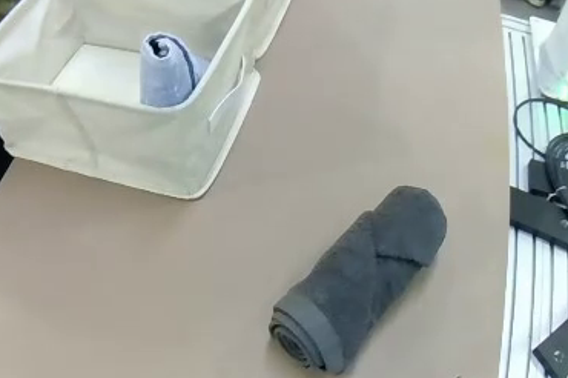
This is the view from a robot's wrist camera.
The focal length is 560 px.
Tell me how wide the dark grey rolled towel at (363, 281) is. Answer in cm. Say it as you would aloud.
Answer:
eight centimetres
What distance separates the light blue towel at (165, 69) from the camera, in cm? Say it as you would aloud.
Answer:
forty-six centimetres
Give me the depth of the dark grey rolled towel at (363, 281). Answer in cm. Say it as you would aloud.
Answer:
forty-seven centimetres
